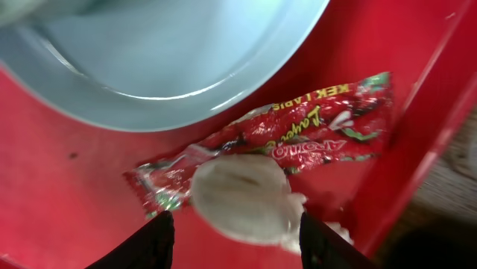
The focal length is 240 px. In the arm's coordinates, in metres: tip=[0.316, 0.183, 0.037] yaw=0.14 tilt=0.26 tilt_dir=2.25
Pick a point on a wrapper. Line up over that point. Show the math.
Wrapper: at (315, 130)
Where the gripper would land: (241, 202)
Offset right in the picture ~ 0.035 m
Offset up in the picture ~ 0.031 m
Picture right, in the arm's axes = (cos(yaw), sin(yaw)) = (cos(0.14), sin(0.14)) = (0.990, 0.140)
Picture up, in the arm's axes = (-sin(yaw), cos(yaw)) = (-0.140, 0.990)
Move = offset right * picture right + offset up * picture up = 0.035 * (0.990, 0.140) + 0.031 * (-0.140, 0.990) = (0.030, 0.036) m
Goal = tip + move = (0.316, 0.183) + (0.030, 0.036) = (0.346, 0.219) m
Length of the move = sqrt(0.030**2 + 0.036**2) = 0.047 m
Already lined up (within 0.02 m)? 0.047 >= 0.02, so no
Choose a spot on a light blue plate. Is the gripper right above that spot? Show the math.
Light blue plate: at (141, 66)
Where the gripper would land: (241, 202)
Offset right in the picture ~ -0.057 m
Offset up in the picture ~ 0.063 m
Picture right, in the arm's axes = (cos(yaw), sin(yaw)) = (cos(0.14), sin(0.14)) = (0.990, 0.140)
Picture up, in the arm's axes = (-sin(yaw), cos(yaw)) = (-0.140, 0.990)
Move = offset right * picture right + offset up * picture up = -0.057 * (0.990, 0.140) + 0.063 * (-0.140, 0.990) = (-0.065, 0.054) m
Goal = tip + move = (0.316, 0.183) + (-0.065, 0.054) = (0.251, 0.237) m
Length of the move = sqrt((-0.065)**2 + 0.054**2) = 0.085 m
Lined up (within 0.02 m)? 0.085 >= 0.02, so no
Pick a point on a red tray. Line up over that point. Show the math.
Red tray: at (71, 213)
Where the gripper would land: (241, 202)
Offset right in the picture ~ -0.119 m
Offset up in the picture ~ -0.034 m
Picture right, in the arm's axes = (cos(yaw), sin(yaw)) = (cos(0.14), sin(0.14)) = (0.990, 0.140)
Picture up, in the arm's axes = (-sin(yaw), cos(yaw)) = (-0.140, 0.990)
Move = offset right * picture right + offset up * picture up = -0.119 * (0.990, 0.140) + (-0.034) * (-0.140, 0.990) = (-0.113, -0.050) m
Goal = tip + move = (0.316, 0.183) + (-0.113, -0.050) = (0.203, 0.133) m
Length of the move = sqrt((-0.113)**2 + (-0.050)**2) = 0.124 m
Already lined up (within 0.02 m)? 0.124 >= 0.02, so no
